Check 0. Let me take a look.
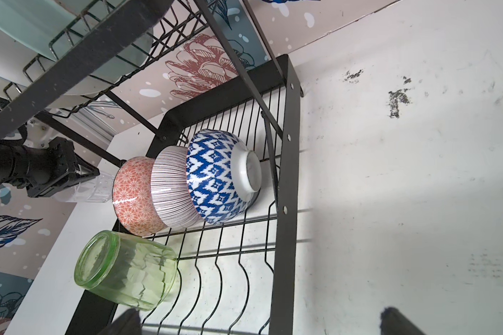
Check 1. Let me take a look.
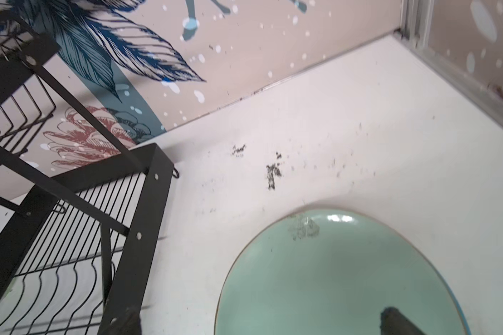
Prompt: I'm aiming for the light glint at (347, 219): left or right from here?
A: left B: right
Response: B

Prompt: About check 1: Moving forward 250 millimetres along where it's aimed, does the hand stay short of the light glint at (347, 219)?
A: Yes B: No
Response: B

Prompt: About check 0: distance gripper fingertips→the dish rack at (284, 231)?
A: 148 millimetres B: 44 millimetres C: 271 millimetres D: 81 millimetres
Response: A

